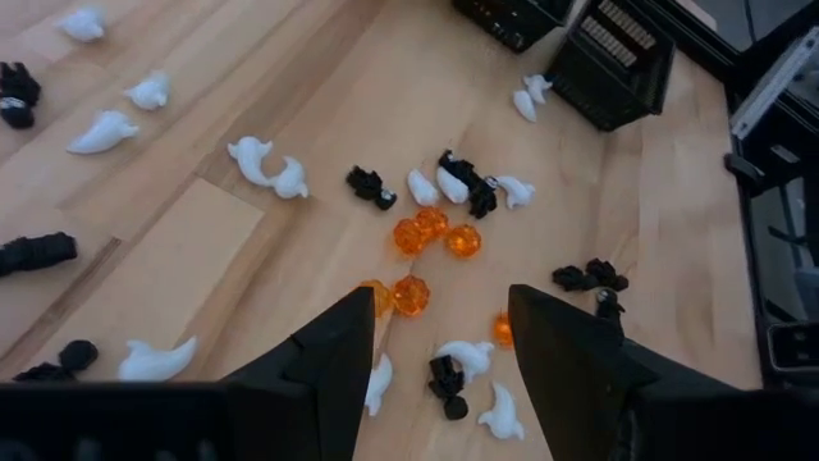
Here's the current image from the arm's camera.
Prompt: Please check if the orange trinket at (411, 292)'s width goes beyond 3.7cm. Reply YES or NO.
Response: NO.

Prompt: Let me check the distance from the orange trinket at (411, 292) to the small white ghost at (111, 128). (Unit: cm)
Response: 18.4

